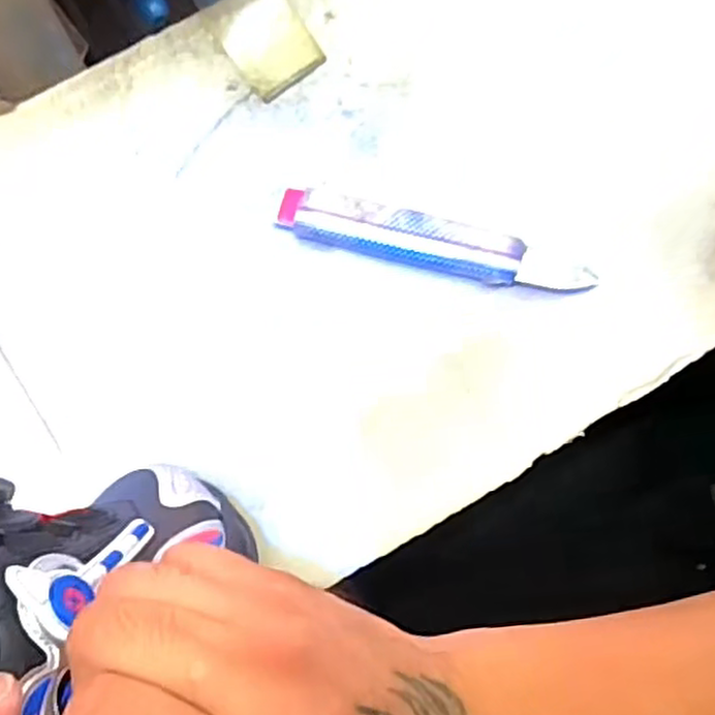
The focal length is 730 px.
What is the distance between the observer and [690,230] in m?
0.39

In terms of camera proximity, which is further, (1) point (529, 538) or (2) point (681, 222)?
(1) point (529, 538)

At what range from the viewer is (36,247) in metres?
0.37

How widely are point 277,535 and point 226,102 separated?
0.752 feet

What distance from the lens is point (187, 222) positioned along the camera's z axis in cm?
38.1

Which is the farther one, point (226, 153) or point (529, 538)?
point (529, 538)

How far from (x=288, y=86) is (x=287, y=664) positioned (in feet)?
1.00

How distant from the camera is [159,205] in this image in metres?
0.38

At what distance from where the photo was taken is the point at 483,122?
0.39 meters

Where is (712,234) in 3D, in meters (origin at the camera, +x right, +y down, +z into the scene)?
(0.187, -0.065, 0.384)

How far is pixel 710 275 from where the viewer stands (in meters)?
0.38

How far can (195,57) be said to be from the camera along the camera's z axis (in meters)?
0.39

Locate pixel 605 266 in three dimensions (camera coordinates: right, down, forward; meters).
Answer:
(0.130, -0.048, 0.383)

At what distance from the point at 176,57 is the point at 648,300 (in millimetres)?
282

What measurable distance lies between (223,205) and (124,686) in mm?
261

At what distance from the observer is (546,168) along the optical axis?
1.267ft

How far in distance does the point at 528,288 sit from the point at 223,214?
0.16 meters

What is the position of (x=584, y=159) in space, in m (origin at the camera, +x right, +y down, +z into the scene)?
(0.120, -0.105, 0.387)

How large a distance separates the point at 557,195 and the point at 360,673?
27.3 centimetres

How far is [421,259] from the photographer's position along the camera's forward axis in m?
0.37

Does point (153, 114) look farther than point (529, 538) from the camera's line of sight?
No
